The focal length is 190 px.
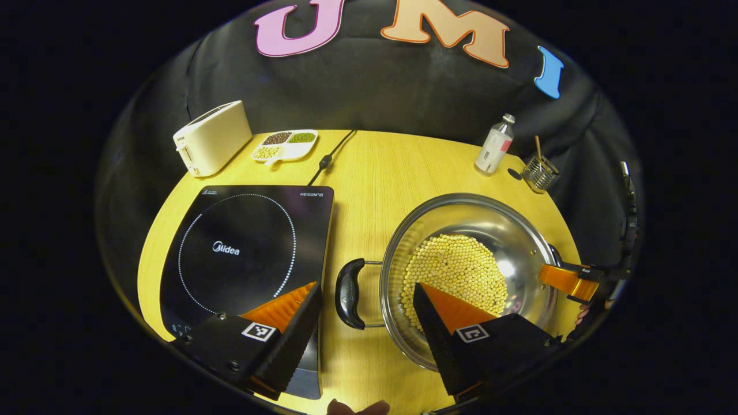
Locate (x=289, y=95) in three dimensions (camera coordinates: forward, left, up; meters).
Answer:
(0.391, 0.229, 0.378)

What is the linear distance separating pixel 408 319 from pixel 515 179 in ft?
1.64

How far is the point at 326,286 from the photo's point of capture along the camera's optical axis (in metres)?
0.21

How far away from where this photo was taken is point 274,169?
13.95 inches

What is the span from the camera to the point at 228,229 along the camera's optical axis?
19.6 cm

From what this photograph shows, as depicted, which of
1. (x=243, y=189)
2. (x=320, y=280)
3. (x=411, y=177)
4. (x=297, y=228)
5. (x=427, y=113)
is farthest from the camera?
(x=427, y=113)

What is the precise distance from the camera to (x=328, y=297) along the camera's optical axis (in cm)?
20.3

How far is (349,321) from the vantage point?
13.7 centimetres

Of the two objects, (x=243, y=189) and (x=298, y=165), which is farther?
(x=298, y=165)

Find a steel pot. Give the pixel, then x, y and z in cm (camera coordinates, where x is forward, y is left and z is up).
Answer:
(461, 218), at (24.1, -13.1, -1.2)

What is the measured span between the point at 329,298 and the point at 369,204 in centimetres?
17.9

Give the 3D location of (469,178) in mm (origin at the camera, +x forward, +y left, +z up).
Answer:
(379, -232, 88)

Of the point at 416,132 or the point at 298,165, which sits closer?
the point at 298,165

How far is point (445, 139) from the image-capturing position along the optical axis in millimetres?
511

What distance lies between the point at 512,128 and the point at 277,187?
1.613 feet

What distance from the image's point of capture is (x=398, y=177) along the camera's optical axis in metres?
0.36

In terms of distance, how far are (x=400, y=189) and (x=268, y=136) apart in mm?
402

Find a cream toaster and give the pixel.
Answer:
[213,137]

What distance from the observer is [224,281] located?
149mm

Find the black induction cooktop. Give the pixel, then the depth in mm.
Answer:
[243,248], 182 mm
